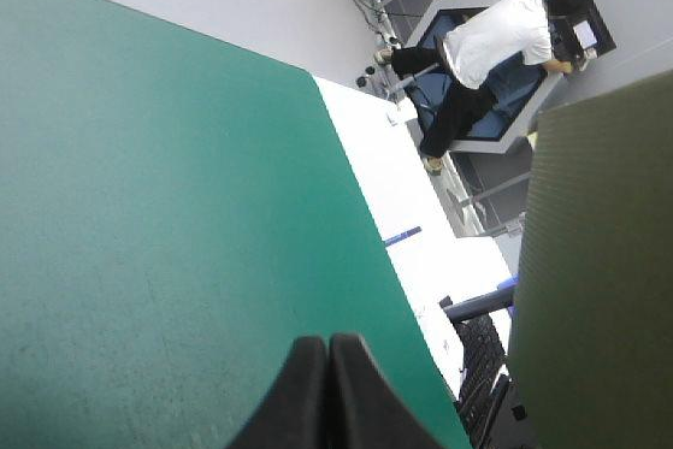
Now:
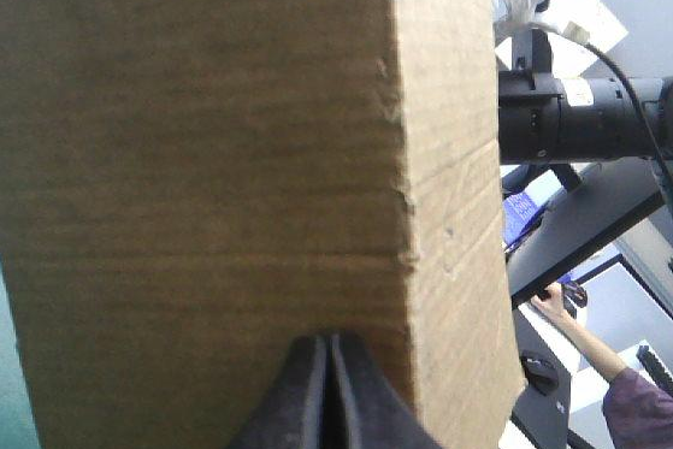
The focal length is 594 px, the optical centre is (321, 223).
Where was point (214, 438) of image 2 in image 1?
out of view
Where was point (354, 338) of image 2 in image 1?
on the gripper
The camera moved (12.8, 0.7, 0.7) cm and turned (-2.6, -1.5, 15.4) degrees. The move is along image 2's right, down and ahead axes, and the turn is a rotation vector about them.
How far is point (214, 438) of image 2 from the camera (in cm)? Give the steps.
Match in image 1: out of view, so can't triangulate
Depth ≈ 13.2 cm
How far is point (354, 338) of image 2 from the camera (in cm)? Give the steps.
Match in image 1: it moves with the camera, so can't triangulate
Depth ≈ 11.3 cm
